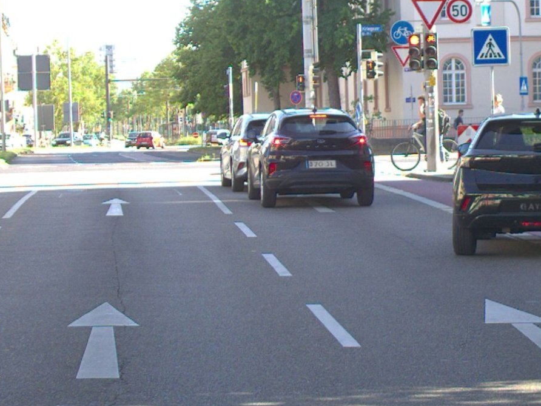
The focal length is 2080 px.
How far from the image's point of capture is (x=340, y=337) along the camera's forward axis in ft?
47.1

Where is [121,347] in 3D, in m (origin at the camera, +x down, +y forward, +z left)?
(0.94, 13.73, 0.98)

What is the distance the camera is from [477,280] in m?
19.1

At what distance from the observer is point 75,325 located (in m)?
15.2

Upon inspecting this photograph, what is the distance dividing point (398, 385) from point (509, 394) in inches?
27.9

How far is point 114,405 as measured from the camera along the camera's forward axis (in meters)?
11.1

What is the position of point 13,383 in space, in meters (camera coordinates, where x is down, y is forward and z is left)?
(1.03, 11.94, 1.47)

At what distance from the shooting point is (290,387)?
11.8 meters

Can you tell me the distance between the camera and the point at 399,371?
12.5m

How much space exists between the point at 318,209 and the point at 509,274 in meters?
11.4

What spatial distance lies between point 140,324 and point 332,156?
16.7m

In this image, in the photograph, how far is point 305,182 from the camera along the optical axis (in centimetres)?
3178

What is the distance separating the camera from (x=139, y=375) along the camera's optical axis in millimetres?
12303

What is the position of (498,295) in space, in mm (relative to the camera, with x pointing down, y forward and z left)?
(781, 17608, -1933)

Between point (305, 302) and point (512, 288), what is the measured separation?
215 cm

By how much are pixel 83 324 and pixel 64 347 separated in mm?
1355

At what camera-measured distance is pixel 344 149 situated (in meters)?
31.8

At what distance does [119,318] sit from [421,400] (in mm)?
4819

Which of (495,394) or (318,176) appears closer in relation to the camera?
(495,394)
